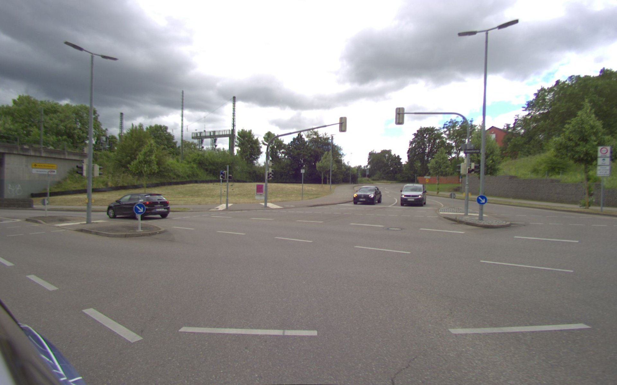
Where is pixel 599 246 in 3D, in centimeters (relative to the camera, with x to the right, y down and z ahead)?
(725, 131, 786)

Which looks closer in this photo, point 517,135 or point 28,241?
point 28,241

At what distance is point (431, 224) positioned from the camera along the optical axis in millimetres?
13366

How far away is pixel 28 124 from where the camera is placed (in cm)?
6062

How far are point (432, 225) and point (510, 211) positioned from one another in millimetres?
11138

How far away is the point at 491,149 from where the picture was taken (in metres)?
34.0

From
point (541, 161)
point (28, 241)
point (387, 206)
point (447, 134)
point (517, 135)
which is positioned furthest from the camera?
point (447, 134)

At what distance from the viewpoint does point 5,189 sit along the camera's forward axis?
32575 millimetres

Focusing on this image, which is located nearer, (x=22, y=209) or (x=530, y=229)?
(x=530, y=229)

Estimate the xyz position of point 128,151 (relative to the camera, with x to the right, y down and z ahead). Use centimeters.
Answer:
(-2176, -479, 3977)

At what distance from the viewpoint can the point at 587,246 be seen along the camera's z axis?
312 inches

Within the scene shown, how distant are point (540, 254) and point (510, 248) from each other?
2.98 ft

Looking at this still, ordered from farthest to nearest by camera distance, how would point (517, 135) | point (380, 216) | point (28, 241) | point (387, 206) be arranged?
point (517, 135) > point (387, 206) > point (380, 216) > point (28, 241)

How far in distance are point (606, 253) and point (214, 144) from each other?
7465 cm

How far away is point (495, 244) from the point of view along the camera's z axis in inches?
334

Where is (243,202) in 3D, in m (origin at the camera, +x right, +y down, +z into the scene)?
(-5.37, 1.01, 28.74)

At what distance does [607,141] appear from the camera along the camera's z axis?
19.5 meters

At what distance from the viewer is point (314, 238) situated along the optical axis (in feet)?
33.7

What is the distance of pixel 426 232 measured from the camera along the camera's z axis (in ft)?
36.1

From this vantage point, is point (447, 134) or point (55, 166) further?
point (447, 134)

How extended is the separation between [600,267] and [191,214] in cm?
2080

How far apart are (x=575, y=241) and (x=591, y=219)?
8.70 m

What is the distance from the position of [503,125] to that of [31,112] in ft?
306
